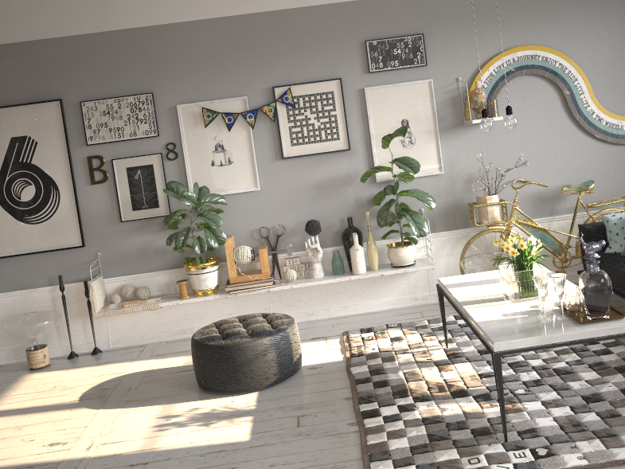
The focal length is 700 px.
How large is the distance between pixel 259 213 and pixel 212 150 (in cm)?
65

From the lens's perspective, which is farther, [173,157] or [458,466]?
[173,157]

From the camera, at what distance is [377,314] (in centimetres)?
596

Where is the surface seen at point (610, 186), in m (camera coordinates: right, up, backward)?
(2.57, 0.41, -5.96)

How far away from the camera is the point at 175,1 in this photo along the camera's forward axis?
5.70 meters

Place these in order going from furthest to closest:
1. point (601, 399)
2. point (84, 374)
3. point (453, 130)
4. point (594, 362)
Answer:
1. point (453, 130)
2. point (84, 374)
3. point (594, 362)
4. point (601, 399)

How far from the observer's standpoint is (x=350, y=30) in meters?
5.74

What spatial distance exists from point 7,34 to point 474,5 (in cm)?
386

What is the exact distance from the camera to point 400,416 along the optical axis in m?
3.89

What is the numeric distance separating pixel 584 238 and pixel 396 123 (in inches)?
69.2

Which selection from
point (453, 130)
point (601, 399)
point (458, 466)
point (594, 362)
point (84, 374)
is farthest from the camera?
point (453, 130)

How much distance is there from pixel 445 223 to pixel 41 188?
11.1 feet

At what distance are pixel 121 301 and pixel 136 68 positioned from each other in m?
1.93

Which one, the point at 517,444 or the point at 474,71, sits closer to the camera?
the point at 517,444

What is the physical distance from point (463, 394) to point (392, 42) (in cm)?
302

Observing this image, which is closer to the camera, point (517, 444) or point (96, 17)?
point (517, 444)

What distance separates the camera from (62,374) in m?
5.61

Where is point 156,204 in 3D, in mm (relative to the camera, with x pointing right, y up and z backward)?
(-1297, 256, -5928)

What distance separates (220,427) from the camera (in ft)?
13.7

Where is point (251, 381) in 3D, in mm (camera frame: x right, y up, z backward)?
(-385, -920, -4584)

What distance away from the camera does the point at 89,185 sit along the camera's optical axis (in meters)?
5.92

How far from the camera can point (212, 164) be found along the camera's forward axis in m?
5.88

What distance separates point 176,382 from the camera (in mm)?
5029
